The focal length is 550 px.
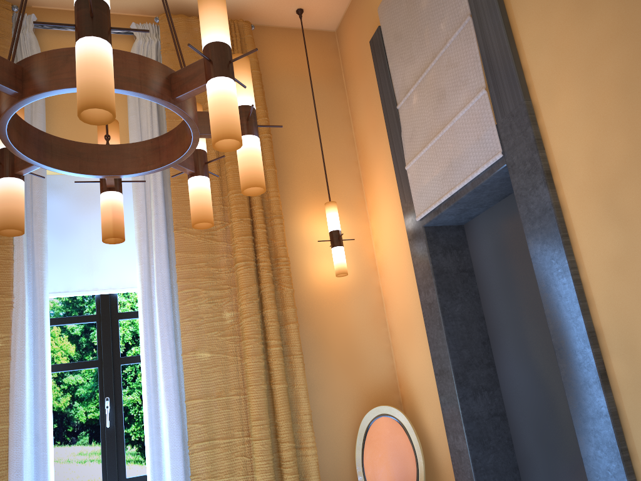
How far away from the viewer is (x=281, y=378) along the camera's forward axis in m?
3.45

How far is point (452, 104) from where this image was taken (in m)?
3.01

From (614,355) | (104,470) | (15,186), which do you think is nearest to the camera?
(15,186)

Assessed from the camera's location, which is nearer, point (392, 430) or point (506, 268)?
point (506, 268)

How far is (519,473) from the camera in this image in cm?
310

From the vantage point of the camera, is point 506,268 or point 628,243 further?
point 506,268

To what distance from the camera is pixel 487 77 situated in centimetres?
272

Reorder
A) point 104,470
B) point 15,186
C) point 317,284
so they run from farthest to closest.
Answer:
1. point 317,284
2. point 104,470
3. point 15,186

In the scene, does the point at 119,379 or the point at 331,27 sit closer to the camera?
the point at 119,379

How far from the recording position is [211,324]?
3.49 meters

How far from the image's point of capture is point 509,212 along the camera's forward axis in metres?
3.06

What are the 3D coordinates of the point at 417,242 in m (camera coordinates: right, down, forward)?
(0.60, -0.06, 3.47)

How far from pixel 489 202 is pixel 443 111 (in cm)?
57

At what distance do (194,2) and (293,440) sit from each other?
10.5 ft

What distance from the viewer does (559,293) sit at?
7.67 feet

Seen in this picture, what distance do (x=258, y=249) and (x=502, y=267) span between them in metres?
1.55

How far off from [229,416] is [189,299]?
0.76 metres

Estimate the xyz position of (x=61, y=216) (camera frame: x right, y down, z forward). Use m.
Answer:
(-1.76, -0.24, 3.78)

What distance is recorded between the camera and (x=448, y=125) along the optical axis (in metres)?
3.03

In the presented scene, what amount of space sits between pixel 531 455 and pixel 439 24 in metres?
2.42

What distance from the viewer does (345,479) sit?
360cm

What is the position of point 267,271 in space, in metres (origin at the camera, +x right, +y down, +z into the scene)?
(-0.35, 0.13, 3.63)

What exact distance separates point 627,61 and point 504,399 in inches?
76.3
